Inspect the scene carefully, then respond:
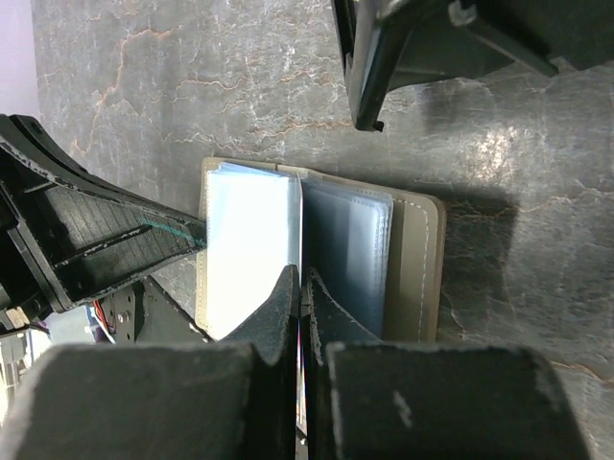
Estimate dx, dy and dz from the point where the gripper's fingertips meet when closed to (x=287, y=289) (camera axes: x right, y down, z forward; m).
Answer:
(-0.003, 0.001, -0.033)

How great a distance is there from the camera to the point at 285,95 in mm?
172

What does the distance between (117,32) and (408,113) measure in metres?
0.264

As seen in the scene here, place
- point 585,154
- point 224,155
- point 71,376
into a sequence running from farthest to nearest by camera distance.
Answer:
point 224,155 > point 585,154 > point 71,376

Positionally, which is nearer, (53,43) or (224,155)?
(224,155)

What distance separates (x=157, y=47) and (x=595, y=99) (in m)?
0.246

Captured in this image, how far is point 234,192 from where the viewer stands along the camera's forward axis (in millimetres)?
189

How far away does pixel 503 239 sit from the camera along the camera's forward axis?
116 millimetres

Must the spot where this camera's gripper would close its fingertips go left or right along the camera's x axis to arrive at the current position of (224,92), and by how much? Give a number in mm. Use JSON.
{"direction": "left", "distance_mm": 42}

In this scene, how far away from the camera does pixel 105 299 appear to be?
0.367 metres

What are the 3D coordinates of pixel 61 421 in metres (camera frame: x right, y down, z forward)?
(-0.020, 0.015, 0.030)

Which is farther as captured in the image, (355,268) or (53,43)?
(53,43)

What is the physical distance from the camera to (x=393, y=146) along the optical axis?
13.8cm

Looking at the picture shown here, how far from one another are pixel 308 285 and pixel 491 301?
0.060 m

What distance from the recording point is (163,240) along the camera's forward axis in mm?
209

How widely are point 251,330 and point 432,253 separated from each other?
0.218ft

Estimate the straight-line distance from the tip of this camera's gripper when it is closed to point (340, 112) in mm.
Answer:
68

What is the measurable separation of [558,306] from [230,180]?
0.481ft

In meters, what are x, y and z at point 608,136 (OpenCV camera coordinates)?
(0.078, -0.024, 0.095)

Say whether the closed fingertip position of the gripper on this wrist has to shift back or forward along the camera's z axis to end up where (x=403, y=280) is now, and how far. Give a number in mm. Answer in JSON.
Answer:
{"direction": "back", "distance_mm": 19}

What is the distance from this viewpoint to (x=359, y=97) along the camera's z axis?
85 mm

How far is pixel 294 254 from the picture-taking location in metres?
0.163

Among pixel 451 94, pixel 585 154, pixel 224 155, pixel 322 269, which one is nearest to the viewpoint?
pixel 585 154

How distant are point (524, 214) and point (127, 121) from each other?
29.1 cm

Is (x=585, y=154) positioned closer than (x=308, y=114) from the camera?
Yes

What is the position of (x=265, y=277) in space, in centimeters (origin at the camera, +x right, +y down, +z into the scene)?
(-1.9, 2.2, 18.2)

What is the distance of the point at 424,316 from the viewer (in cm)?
12.8
